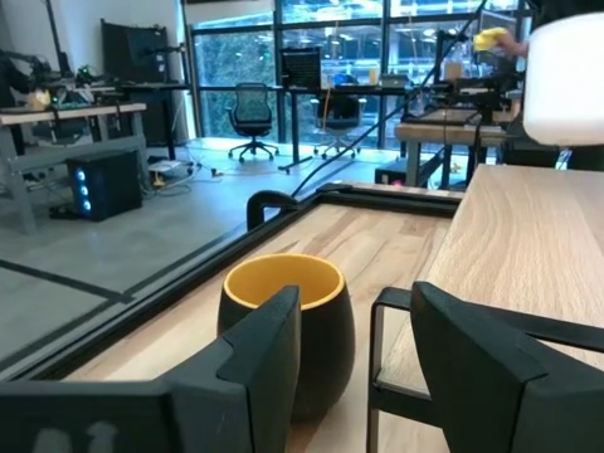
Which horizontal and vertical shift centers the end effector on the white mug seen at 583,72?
Move 7.9 inches to the right and 2.5 inches up.

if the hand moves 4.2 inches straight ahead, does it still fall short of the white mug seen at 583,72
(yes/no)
Yes

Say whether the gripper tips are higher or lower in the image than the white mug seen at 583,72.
The gripper tips are lower in the image.

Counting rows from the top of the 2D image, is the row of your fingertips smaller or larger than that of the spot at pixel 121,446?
The row number is smaller for the fingertips.

